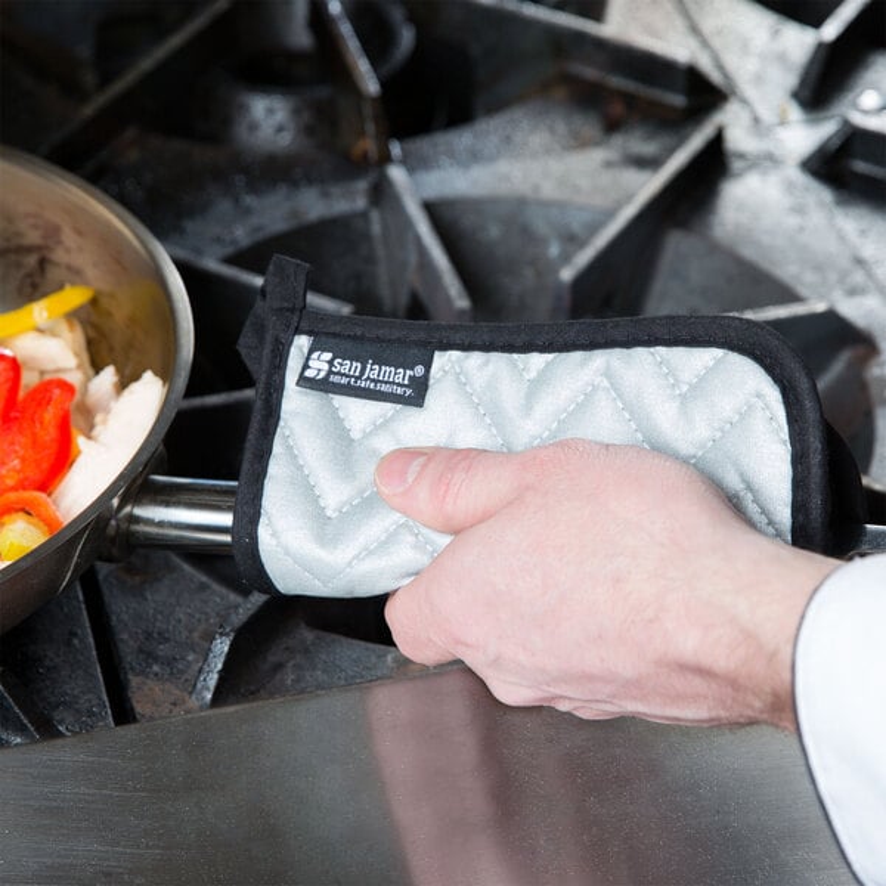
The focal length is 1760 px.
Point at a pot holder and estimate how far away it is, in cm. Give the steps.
Location: (504, 406)
Endpoints: (247, 437), (818, 406)
Apparent size = √((818 - 247)² + (437 - 406)²) = 572 px
Real size ≈ 17.8 cm
Depth = focal length × real size / apparent size = 1760 × 17.8 / 572 = 54.8 cm
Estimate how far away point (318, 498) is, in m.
0.55
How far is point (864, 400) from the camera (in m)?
0.71
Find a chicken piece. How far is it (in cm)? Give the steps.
Location: (110, 445)
Endpoints: (61, 516), (158, 378)
Apparent size = √((158 - 61)² + (516 - 378)²) = 169 px
Real size ≈ 5.8 cm
Depth = focal length × real size / apparent size = 1760 × 5.8 / 169 = 60.4 cm
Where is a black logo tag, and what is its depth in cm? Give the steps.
Location: (368, 369)
Endpoints: (304, 363), (428, 375)
Apparent size = √((428 - 304)² + (375 - 363)²) = 125 px
Real size ≈ 3.9 cm
Depth = focal length × real size / apparent size = 1760 × 3.9 / 125 = 54.9 cm
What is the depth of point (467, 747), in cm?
53.3
